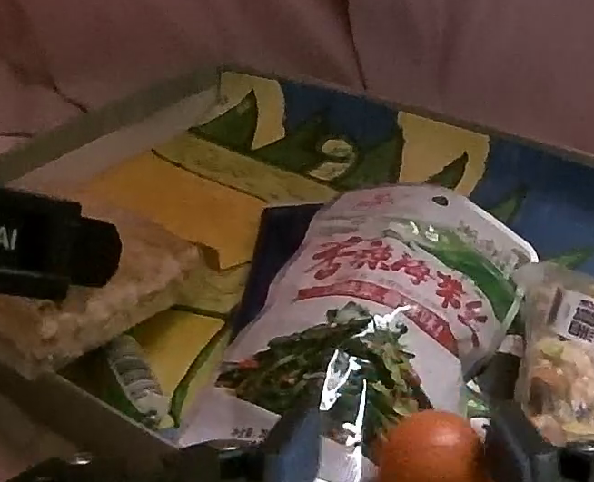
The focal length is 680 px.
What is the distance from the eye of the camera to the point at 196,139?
393 mm

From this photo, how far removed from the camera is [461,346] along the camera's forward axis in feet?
0.723

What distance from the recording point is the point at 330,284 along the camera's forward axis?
232mm

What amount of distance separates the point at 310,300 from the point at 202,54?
0.266 m

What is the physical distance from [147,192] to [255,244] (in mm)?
75

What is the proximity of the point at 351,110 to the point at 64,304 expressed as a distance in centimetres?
24.2

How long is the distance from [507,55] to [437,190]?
208 millimetres

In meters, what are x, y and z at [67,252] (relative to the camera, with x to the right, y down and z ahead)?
(-0.044, 0.002, 0.126)

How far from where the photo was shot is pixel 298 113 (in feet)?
1.300

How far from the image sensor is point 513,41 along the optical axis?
43.8 centimetres

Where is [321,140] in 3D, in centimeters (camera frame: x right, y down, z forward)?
(1.3, -5.7, 38.3)

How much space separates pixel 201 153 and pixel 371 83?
0.151m

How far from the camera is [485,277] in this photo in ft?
0.829

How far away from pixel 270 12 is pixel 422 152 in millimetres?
159

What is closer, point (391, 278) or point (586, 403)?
point (586, 403)

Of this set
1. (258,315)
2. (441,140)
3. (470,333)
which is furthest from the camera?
(441,140)

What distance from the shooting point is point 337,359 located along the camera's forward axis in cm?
19.8

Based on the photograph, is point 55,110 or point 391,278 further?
point 55,110

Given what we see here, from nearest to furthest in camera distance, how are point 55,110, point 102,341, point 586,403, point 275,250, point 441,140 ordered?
point 586,403
point 102,341
point 275,250
point 441,140
point 55,110

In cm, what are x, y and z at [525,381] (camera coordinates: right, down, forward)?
(6.6, 4.2, 18.9)

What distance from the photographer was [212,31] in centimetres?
43.8

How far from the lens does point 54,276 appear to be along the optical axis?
123 millimetres

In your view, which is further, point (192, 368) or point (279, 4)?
point (279, 4)
